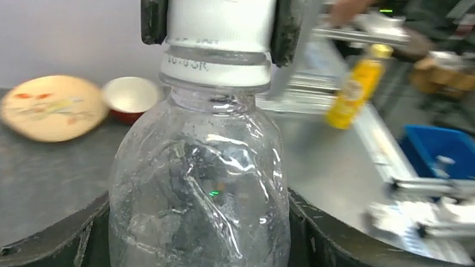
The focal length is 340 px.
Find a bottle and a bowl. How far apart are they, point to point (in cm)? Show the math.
Bottle: at (363, 81), depth ≈ 76.1 cm
Bowl: at (129, 96), depth ≈ 74.0 cm
Difference in the image plane ≈ 52.7 cm
Depth difference = 76.1 − 74.0 = 2.1 cm
Distance = √(difference in the image plane² + depth difference²) = √(52.7² + 2.1²) = 52.7 cm
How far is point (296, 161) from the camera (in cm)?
74.7
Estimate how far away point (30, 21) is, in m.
0.684
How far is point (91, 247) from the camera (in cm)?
8.5
